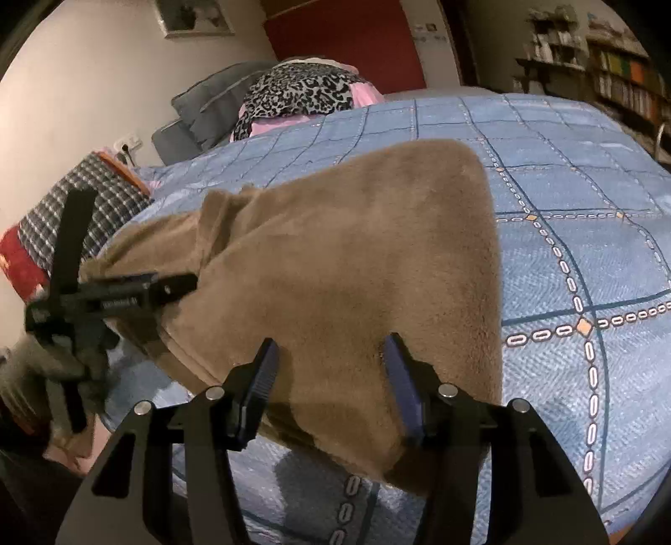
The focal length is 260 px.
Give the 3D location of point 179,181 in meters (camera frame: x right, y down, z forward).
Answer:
(-0.529, -0.332, 0.740)

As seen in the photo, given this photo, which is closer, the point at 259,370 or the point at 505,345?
the point at 259,370

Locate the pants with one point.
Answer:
[357, 252]

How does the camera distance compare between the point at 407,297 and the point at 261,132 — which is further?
the point at 261,132

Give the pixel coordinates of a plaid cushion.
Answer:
(112,198)

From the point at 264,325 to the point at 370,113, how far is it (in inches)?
25.51

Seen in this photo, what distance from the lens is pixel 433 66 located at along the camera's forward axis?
95.51 inches

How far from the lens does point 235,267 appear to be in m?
0.185

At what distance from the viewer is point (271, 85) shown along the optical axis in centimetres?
102.6

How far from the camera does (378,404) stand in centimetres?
11.1

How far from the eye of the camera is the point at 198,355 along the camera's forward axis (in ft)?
0.507

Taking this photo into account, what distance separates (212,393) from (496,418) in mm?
94

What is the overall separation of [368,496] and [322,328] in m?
0.095

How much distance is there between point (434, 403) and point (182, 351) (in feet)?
0.568

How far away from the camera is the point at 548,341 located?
0.341 ft

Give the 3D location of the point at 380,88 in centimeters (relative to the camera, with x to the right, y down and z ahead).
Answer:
(61.5, -242.9, 262.6)

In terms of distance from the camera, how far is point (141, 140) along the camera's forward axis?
3.292 feet

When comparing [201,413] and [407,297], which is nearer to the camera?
[201,413]

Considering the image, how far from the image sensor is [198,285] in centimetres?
19.9
